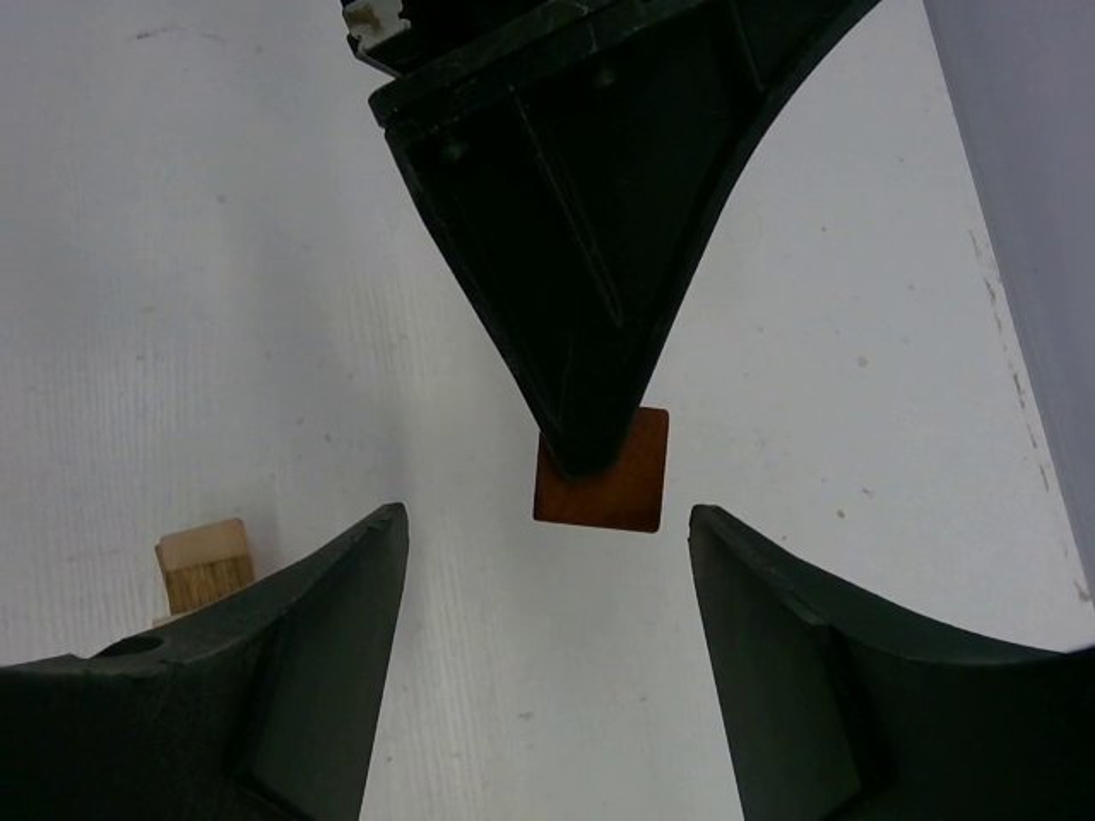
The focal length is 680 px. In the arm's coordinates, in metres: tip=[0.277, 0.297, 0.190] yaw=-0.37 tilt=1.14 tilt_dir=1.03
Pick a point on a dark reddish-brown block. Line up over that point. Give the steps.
Dark reddish-brown block: at (616, 488)
Spot straight below the gripper: (543, 506)
Gap right in the picture ≈ 0.016 m
Gap up in the picture ≈ 0.004 m
Picture right, in the arm's axes = (cos(yaw), sin(yaw)) = (cos(-0.37), sin(-0.37)) = (0.932, -0.362)
Picture up, in the arm's axes = (-sin(yaw), cos(yaw)) = (0.362, 0.932)
Move = gap right · picture right + gap up · picture up = 0.016 · (0.932, -0.362) + 0.004 · (0.362, 0.932) = (0.016, -0.002) m
New position = tip + move = (0.277, 0.297) + (0.016, -0.002) = (0.293, 0.295) m
Length of the move = √(0.016² + (-0.002)²) = 0.016 m
Already lined up (within 0.02 m)? 0.016 < 0.02, so yes
